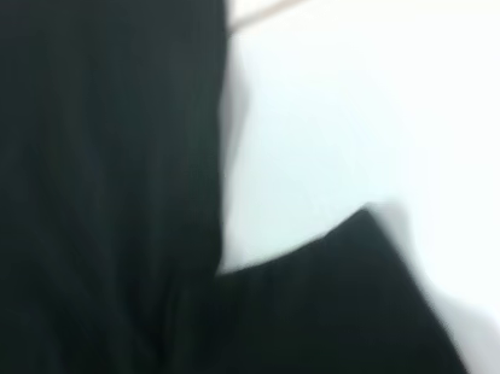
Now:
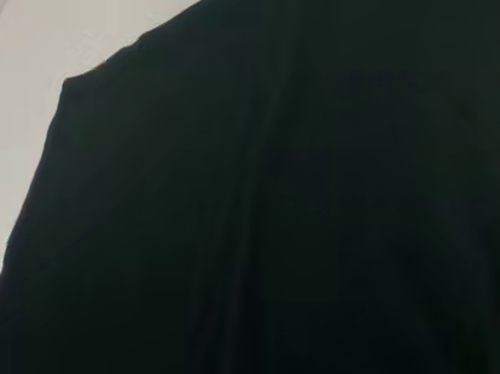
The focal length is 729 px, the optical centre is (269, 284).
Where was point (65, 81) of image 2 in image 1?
out of view
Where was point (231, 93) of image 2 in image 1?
out of view
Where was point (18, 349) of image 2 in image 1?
out of view
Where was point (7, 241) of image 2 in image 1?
out of view
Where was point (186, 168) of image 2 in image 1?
out of view
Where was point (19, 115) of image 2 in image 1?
out of view
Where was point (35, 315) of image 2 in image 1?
out of view
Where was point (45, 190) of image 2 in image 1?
out of view
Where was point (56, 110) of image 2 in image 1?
out of view
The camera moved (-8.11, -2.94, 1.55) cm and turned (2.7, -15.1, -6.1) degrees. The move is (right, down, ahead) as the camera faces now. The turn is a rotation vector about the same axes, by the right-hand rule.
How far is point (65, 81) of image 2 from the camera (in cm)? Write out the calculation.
In image 1: out of view, so can't triangulate
Depth ≈ 77.9 cm
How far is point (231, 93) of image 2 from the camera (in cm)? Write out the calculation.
In image 1: out of view, so can't triangulate
Depth ≈ 55.4 cm
